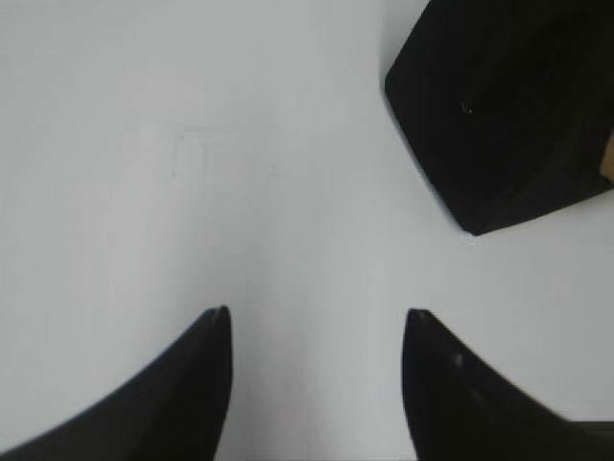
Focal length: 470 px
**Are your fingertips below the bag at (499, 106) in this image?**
Yes

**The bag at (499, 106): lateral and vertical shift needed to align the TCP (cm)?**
Right: 9.9 cm; up: 3.9 cm

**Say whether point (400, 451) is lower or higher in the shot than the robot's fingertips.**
Lower

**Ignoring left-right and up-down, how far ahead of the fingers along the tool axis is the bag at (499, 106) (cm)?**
16.0 cm

